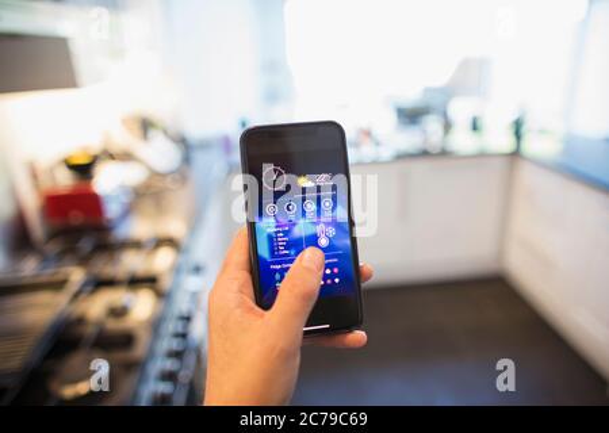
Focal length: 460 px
1. the smartphone at (x=302, y=217) how wide
(a) 2.8 inches (b) 4.9 inches
(a)
2. Determine the length of the smartphone at (x=302, y=217).
(a) 5.6 inches (b) 2.6 inches (c) 1.2 inches
(a)
